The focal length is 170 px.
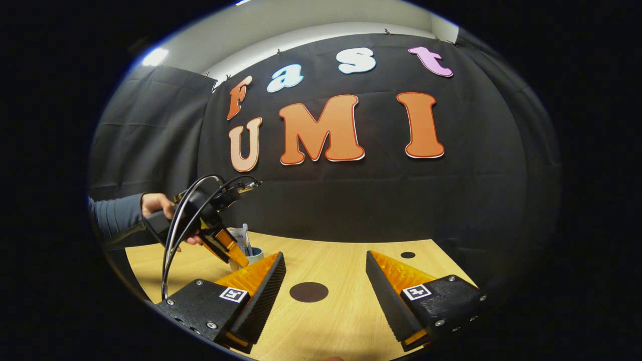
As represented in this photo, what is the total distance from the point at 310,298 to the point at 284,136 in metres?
0.703

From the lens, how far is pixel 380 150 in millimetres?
554

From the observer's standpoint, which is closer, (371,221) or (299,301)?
(299,301)

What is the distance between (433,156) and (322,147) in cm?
43.6

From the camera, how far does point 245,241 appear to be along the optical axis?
1.215 feet

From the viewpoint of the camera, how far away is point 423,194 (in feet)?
1.696

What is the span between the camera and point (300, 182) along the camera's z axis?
2.267 ft

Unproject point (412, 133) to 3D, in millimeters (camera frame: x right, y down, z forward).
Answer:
(332, -215, 503)

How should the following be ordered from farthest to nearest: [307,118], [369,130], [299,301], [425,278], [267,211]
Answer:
[267,211] → [307,118] → [369,130] → [299,301] → [425,278]

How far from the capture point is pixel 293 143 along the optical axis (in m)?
0.682

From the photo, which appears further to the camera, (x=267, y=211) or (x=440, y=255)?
(x=267, y=211)

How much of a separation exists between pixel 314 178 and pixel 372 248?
1.293 feet

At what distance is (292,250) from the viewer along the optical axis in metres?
0.561

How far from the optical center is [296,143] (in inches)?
26.59

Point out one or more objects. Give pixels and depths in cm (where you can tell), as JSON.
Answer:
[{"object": "coaster", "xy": [309, 292], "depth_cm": 29.3}, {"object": "cup", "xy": [256, 252]}]

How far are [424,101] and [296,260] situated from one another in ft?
2.700

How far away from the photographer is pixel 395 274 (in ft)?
0.310

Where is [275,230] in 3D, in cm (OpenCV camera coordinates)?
(-24.1, 26.6, 77.0)
